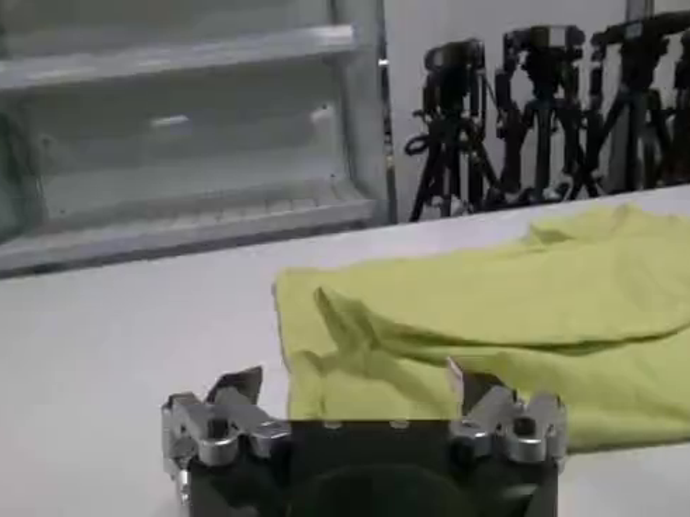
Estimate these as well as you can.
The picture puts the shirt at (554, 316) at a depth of 0.34m.
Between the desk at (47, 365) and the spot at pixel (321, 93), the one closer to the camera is the desk at (47, 365).
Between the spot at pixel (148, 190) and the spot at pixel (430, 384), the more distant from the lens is the spot at pixel (148, 190).
